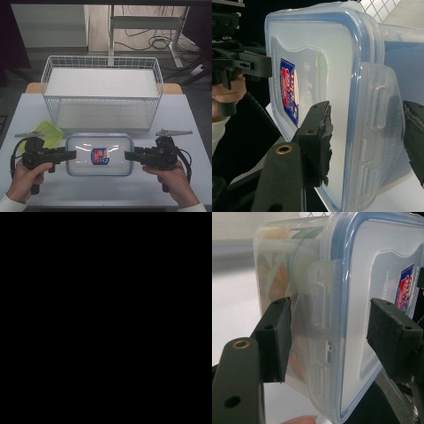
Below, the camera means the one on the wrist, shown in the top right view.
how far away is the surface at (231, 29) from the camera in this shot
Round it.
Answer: About 29 centimetres
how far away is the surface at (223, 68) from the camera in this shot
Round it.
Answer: About 24 centimetres
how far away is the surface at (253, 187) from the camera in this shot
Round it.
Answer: About 6 centimetres
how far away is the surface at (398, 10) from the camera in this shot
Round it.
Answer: About 40 centimetres
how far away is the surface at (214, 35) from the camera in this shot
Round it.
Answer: About 28 centimetres
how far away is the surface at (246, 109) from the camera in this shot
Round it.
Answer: About 134 centimetres
